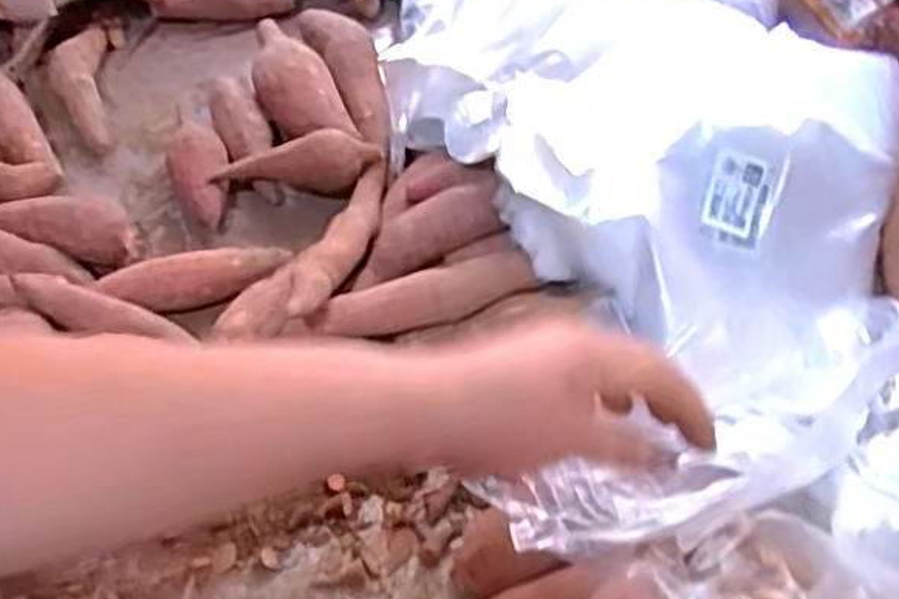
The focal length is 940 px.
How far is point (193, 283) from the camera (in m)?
0.708
